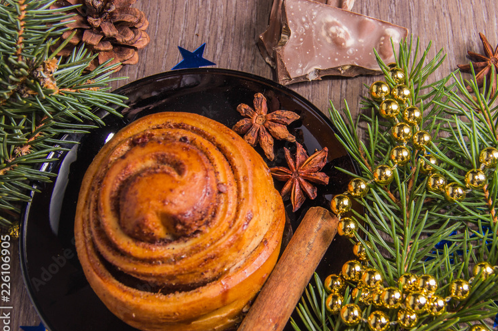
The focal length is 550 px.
Q1. How far is the cinnamon roll from where the picture was taken in centimetres? A rough figure will do.
A1. I'd say 18 centimeters.

Q2. Camera distance of the brown pine cone in centimetres? A rough figure will do.
A2. About 24 centimeters from the camera.

Q3. Relative to the camera, is the point at column 201, row 148 farther off than the star anise pod near column 264, row 125? Write 1 for yes and 0 for no.
A3. 0

Q4. Which object lies further away from the lens, the point at column 283, row 129 or the point at column 241, row 206?
A4. The point at column 283, row 129 is further away.

Q5. Can you measure the star anise pod near column 264, row 125 to the cinnamon roll near column 177, row 224 in centimetres? A rough figure will do.
A5. approx 6 centimeters

Q6. Length of the straight line joining the brown pine cone near column 105, row 20 and the chocolate bar piece near column 332, row 42 in centimetres? A rough figure will do.
A6. roughly 10 centimeters

Q7. i need the depth for the chocolate bar piece near column 332, row 42
[centimetres] A rough figure will do.
A7. Estimated at 24 centimeters.

Q8. The point at column 64, row 300 is how far from the camera in centimetres? A rough figure will do.
A8. Close to 21 centimeters.

